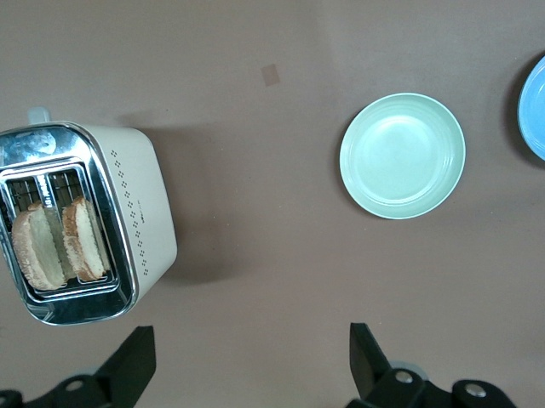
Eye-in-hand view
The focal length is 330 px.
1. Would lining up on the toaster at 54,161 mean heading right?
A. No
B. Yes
A.
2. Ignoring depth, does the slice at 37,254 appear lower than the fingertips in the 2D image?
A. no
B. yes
A.
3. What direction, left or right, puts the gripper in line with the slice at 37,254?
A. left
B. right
A.
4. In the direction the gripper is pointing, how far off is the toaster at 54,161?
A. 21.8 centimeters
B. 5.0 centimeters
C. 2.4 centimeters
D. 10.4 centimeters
A.
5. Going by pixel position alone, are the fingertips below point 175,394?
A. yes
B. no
B.
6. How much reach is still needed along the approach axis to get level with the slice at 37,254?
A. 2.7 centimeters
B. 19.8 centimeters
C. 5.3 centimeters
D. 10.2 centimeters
B.
